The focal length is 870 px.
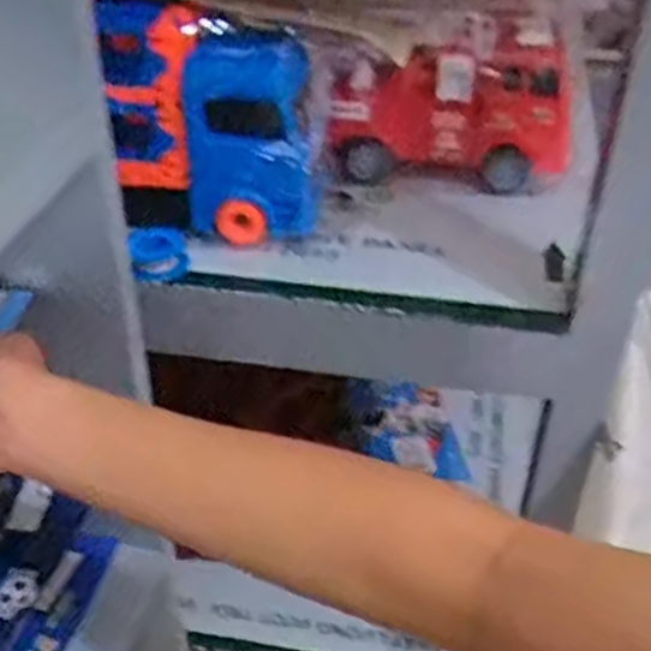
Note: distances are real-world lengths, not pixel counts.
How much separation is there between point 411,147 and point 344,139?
0.188 feet

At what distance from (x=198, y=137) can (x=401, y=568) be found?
39.4 cm

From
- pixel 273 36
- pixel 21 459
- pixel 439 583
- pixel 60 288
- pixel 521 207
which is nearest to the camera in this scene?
pixel 439 583

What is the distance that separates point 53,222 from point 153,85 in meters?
0.17

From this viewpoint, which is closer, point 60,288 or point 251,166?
point 60,288

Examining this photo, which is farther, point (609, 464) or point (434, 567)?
point (609, 464)

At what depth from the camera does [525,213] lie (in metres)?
0.70

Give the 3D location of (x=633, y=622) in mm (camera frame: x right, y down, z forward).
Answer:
(106, 102, 292)

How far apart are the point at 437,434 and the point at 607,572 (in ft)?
2.36

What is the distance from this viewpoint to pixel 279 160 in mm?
631

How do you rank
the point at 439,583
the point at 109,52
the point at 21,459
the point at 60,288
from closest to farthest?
the point at 439,583, the point at 21,459, the point at 60,288, the point at 109,52

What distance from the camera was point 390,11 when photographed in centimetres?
69.9

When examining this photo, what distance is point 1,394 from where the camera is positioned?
0.40m

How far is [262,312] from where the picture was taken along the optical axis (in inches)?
24.37

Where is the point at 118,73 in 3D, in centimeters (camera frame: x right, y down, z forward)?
(-15.0, -18.2, 63.6)

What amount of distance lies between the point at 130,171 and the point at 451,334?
280 mm

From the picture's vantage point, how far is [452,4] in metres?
0.73

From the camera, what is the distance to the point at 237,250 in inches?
26.46

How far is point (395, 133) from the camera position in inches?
29.05

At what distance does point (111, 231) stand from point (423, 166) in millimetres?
336

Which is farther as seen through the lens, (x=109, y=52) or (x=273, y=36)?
(x=109, y=52)

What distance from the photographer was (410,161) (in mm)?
744

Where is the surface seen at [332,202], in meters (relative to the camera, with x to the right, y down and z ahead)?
(0.005, -0.102, 0.723)
